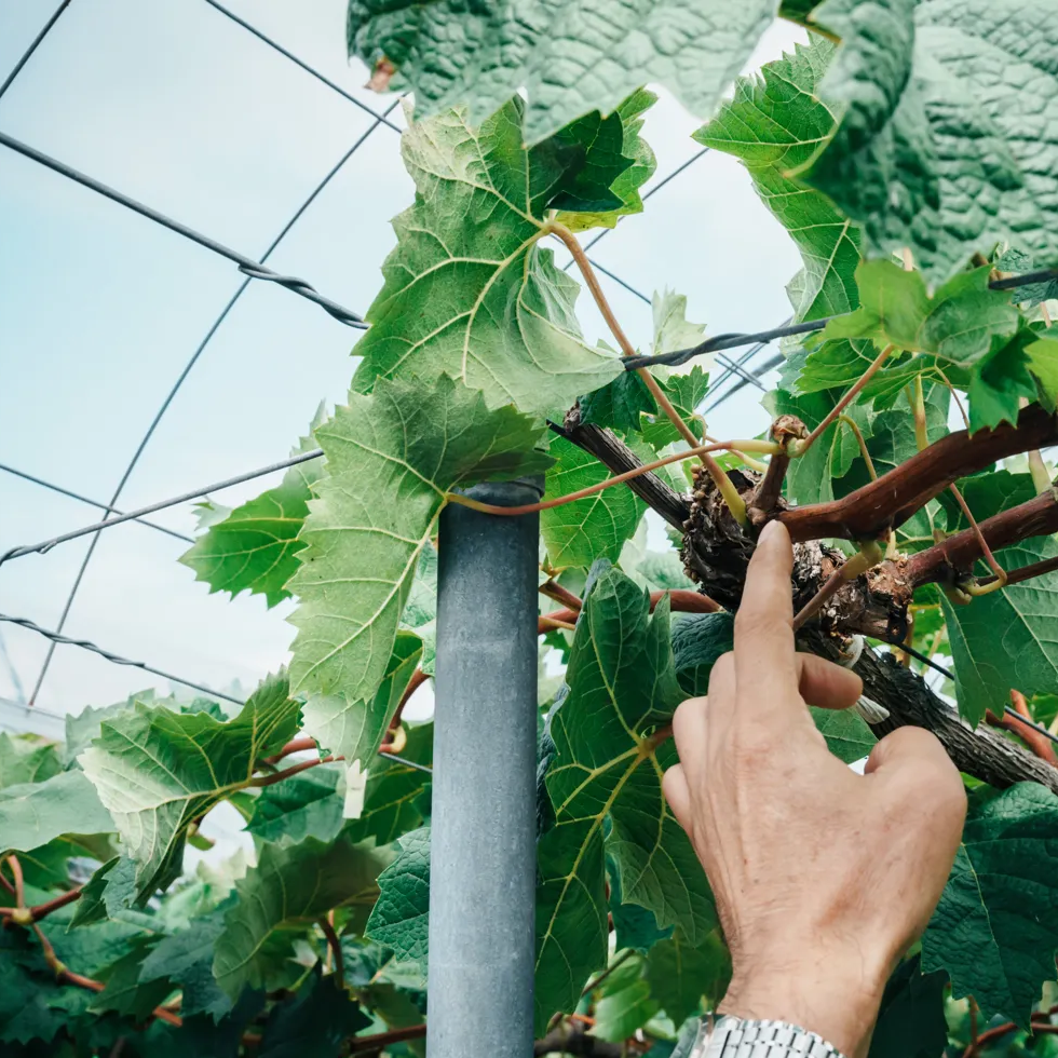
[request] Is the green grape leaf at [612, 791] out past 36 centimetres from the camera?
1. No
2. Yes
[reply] 2.
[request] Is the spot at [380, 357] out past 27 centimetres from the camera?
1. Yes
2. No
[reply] 1.
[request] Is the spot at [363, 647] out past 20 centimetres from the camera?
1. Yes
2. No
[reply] 1.
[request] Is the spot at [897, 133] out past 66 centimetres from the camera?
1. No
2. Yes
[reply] 1.
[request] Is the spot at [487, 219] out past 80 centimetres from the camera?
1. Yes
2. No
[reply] 2.
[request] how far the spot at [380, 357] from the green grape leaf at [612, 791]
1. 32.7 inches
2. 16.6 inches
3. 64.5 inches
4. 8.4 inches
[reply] 4.
